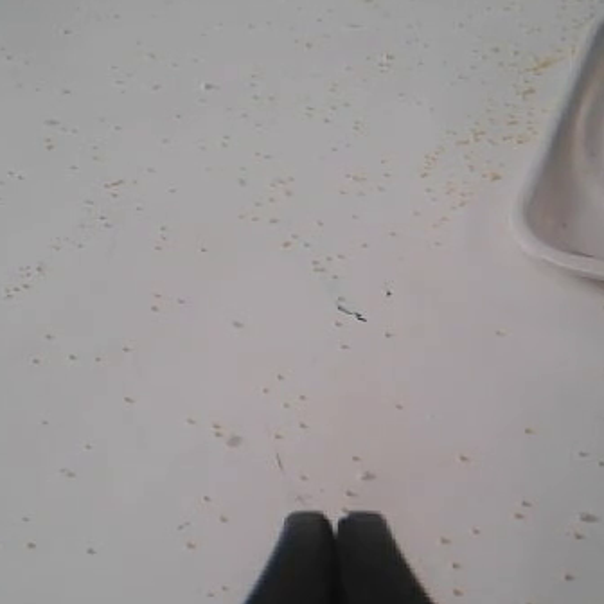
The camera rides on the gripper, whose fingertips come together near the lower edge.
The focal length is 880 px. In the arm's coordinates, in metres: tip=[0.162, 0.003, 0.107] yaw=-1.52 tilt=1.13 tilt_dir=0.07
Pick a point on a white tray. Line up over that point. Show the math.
White tray: pixel (585, 220)
Where the gripper would land: below the picture
Gap right in the picture ≈ 0.096 m
Gap up in the picture ≈ 0.212 m
Picture right, in the arm's axes = (cos(yaw), sin(yaw)) = (cos(-1.52), sin(-1.52)) = (0.051, -0.999)
Picture up, in the arm's axes = (-sin(yaw), cos(yaw)) = (0.999, 0.051)
Move = gap right * picture right + gap up * picture up = 0.096 * (0.051, -0.999) + 0.212 * (0.999, 0.051) = (0.217, -0.085) m
Target = tip + move = (0.162, 0.003) + (0.217, -0.085) = (0.379, -0.082) m
Distance to move = sqrt(0.217^2 + (-0.085)^2) = 0.233 m
Lined up before moving (within 0.02 m)? 0.233 >= 0.02, so no
